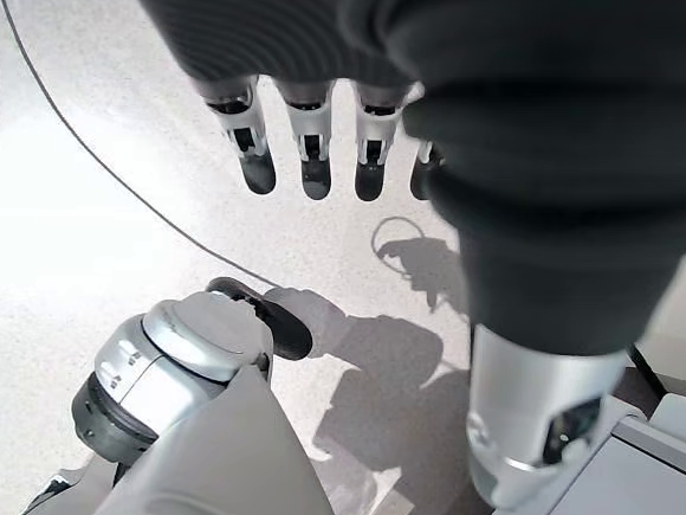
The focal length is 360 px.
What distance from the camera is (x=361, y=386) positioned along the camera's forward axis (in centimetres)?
68.4

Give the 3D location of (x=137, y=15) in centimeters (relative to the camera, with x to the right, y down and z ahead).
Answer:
(-30.5, -35.4, 58.3)

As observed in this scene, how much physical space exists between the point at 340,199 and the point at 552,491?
590 mm

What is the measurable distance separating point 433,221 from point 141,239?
51.1 cm

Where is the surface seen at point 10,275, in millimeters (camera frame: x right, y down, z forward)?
(-486, 27, 528)

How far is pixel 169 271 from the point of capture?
58.4cm

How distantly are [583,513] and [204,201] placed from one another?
2.398 ft

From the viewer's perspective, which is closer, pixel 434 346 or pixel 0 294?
pixel 0 294

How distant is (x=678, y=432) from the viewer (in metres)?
0.500

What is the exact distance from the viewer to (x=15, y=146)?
0.542m

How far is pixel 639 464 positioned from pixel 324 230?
58.6 cm

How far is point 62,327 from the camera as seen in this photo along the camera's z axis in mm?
542

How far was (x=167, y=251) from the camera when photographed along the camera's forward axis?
1.913ft

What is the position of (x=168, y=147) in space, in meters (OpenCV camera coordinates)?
(-0.271, -0.168, 0.587)

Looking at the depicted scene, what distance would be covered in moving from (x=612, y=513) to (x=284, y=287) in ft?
1.889

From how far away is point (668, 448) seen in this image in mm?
488

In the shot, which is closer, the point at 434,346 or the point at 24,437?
the point at 24,437

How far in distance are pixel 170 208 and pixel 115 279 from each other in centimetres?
14.0

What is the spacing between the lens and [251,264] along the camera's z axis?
2.027 ft

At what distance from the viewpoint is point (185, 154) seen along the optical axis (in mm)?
592
